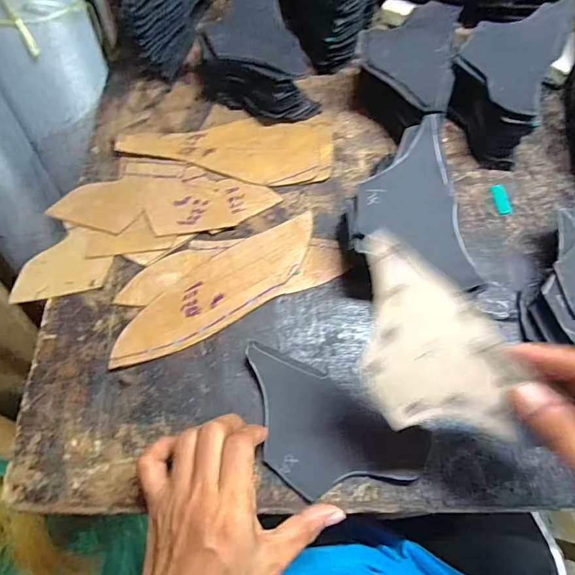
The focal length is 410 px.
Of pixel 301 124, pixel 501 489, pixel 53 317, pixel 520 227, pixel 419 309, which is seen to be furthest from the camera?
pixel 301 124

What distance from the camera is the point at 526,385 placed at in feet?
0.753

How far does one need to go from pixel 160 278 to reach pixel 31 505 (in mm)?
194

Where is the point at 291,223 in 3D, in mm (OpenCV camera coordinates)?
(4, -60, 392)

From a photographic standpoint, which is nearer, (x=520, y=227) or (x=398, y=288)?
(x=398, y=288)

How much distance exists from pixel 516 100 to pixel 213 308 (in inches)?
12.74

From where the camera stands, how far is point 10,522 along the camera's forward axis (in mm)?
634

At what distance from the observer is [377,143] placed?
0.433 metres

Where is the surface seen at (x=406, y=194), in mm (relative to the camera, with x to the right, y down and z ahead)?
(95, -75, 330)

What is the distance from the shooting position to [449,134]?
1.433 feet

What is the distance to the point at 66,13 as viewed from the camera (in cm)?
40.4

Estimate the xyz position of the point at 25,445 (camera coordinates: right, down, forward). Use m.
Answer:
(-0.198, 0.119, 0.312)

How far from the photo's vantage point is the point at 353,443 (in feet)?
1.022

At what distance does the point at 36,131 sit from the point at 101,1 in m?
0.176

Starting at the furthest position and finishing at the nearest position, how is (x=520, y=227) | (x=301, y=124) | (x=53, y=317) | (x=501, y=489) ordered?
1. (x=301, y=124)
2. (x=520, y=227)
3. (x=53, y=317)
4. (x=501, y=489)

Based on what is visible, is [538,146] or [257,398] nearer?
[257,398]

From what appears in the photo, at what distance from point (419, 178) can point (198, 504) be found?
0.284 metres

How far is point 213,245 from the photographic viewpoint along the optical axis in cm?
38.4

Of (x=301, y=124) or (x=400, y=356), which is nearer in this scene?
(x=400, y=356)

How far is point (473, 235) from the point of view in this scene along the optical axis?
389mm

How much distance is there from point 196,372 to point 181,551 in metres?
0.130

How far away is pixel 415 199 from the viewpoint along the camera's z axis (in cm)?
32.9

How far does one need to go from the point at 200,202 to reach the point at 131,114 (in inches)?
5.89
